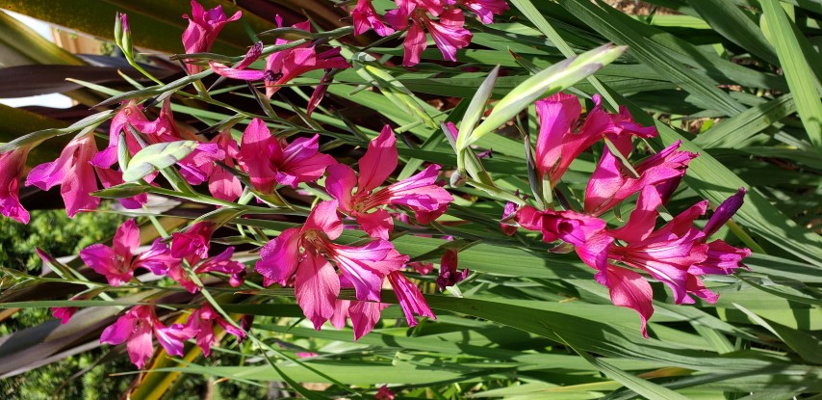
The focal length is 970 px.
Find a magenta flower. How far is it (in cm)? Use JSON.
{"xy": [316, 266], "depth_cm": 39.0}
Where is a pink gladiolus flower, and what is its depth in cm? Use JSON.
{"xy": [663, 253], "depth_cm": 36.6}
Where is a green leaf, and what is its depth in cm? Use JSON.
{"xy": [157, 158], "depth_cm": 31.4}
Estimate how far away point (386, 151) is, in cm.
38.9
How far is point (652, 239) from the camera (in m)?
0.368
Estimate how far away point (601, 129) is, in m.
0.370
